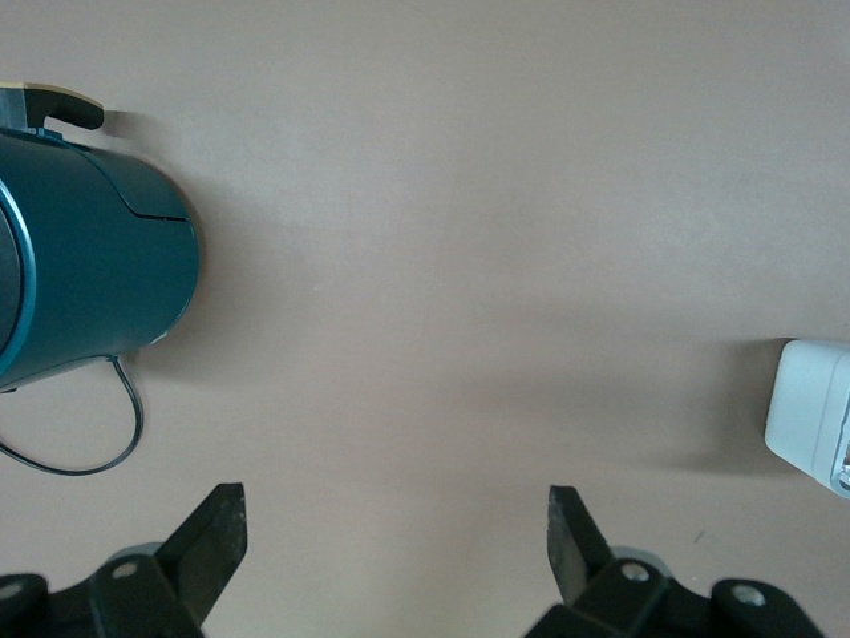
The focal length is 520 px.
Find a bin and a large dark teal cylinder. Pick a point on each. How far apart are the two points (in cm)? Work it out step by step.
Bin: at (810, 419), depth ≈ 54.7 cm
Large dark teal cylinder: at (86, 259), depth ≈ 40.9 cm
Gap across the image ≈ 70.0 cm
Depth gap = 54.7 − 40.9 = 13.8 cm
Distance = √(gap across the image² + depth gap²) = √(70.0² + 13.8²) = 71.3 cm
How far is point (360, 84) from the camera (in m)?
0.574
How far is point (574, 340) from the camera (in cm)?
61.4
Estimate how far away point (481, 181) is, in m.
0.588
